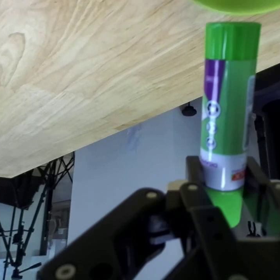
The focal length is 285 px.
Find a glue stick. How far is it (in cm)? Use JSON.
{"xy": [229, 113], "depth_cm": 13.6}
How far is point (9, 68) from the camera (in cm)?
37.8
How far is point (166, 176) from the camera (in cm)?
158.0
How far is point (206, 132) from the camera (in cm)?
14.5
